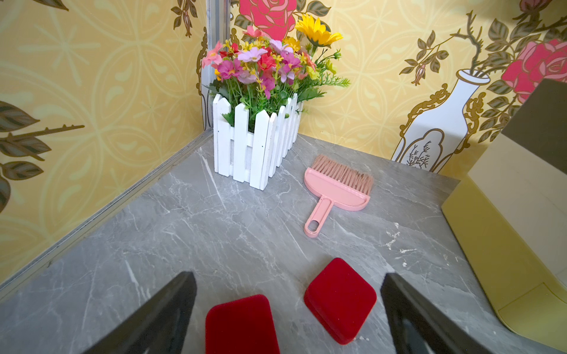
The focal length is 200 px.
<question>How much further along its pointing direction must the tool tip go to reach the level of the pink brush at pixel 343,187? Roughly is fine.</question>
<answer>24 cm</answer>
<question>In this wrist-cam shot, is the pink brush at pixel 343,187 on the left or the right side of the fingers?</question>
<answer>right</answer>
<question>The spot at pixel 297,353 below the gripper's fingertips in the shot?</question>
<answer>yes</answer>
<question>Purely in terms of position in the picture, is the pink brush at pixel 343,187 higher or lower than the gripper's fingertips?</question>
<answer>higher</answer>
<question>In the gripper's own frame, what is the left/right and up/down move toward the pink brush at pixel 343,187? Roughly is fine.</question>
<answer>right: 11 cm / down: 10 cm</answer>
